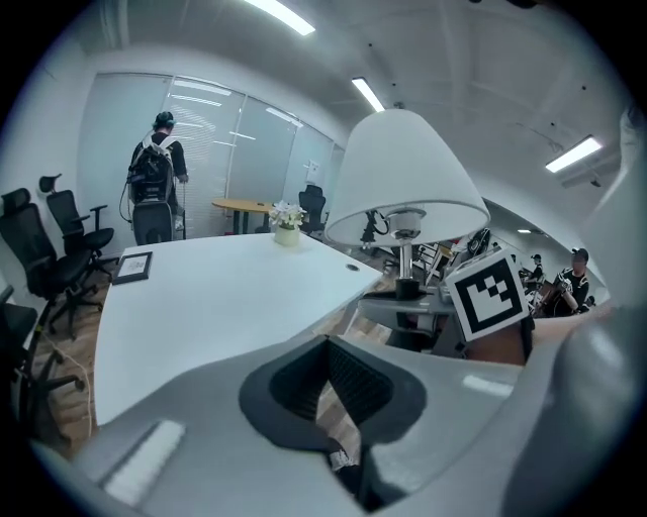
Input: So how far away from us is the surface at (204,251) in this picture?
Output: 17.7 inches from the camera.
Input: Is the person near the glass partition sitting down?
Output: No, that person is standing.
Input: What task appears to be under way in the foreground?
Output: A lamp appears to be being handled or positioned beside a white table.
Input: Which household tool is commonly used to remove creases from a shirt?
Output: A clothes iron
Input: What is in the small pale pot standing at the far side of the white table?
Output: White flowers
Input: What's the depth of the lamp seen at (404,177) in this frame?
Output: Its depth is about 4.1 inches.
